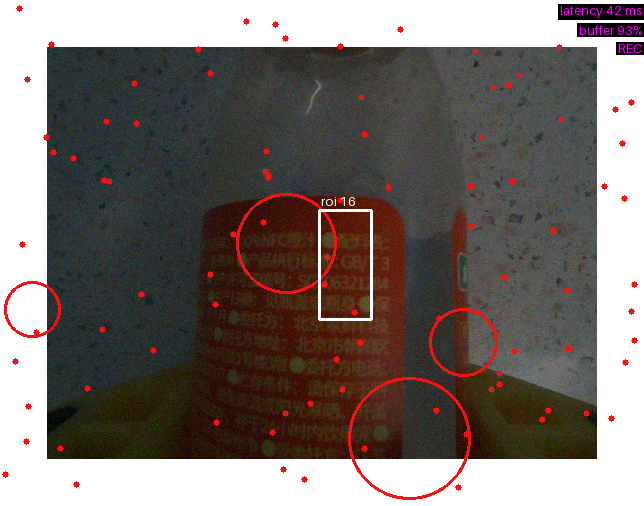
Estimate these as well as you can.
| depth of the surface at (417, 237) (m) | 0.061 |
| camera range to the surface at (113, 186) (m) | 0.107 |
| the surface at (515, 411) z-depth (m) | 0.064 |
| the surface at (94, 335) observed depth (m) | 0.105 |
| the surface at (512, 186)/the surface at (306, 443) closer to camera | surface at (306, 443) |
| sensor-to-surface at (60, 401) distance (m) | 0.105 |
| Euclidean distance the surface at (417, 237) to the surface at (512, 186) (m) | 0.069 |
